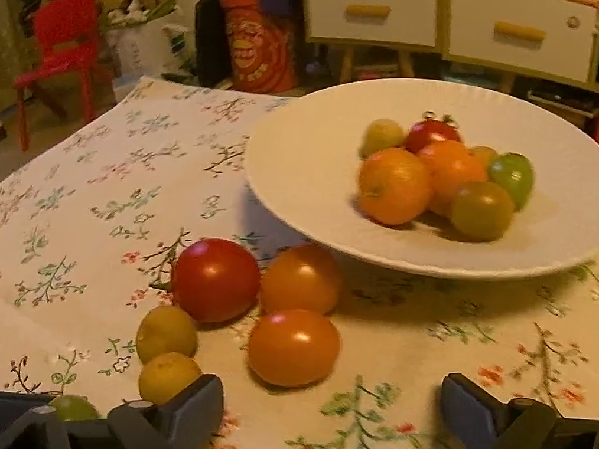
### If you crop this photo a little at a time from the bottom edge, which of the red tomato near column 214, row 278 or the orange tomato near column 394, row 190 gets cut off first?
(A) the orange tomato
(B) the red tomato
(B)

### Claim one: the orange tomato near column 394, row 190 sits left of the red tomato near column 214, row 278. Claim two: the orange tomato near column 394, row 190 sits right of the red tomato near column 214, row 278. Which claim is false, the second claim or the first claim?
(A) the first claim
(B) the second claim
(A)

### From the camera's view, which of right or left makes the statement 'the red tomato near column 214, row 278 lies to the ___ of the orange tomato near column 394, row 190' untrue?
(A) left
(B) right
(B)

### For someone facing the lens head-on, which arm, left or right, would have to reach across their body to touch the red fruit near column 430, row 129?
(A) right
(B) left
(A)

